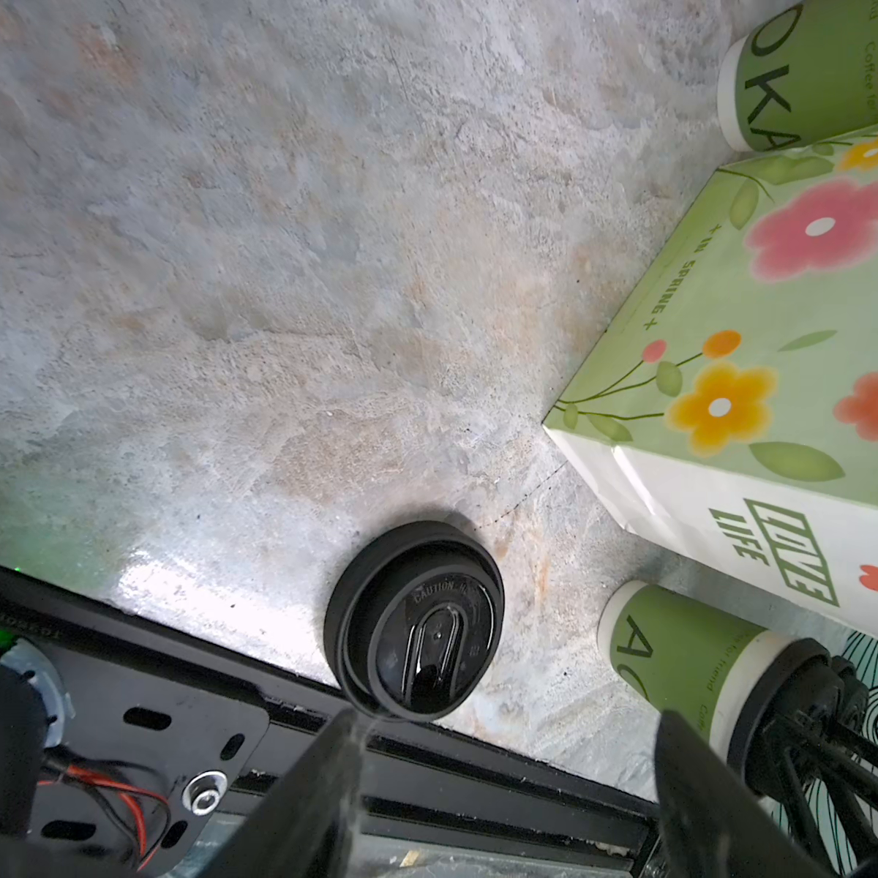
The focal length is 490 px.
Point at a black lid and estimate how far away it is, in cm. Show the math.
Location: (413, 620)
Opposite edges: (340, 577), (487, 667)
Size in the image = sqrt((487 - 340)^2 + (667 - 577)^2) = 172 px
Actual size: about 8.5 cm
Distance = focal length * actual size / size in the image = 490 * 8.5 / 172 = 24.2 cm
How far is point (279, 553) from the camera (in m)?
0.21
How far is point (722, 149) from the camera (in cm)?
32.3
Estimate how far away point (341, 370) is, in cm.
20.8
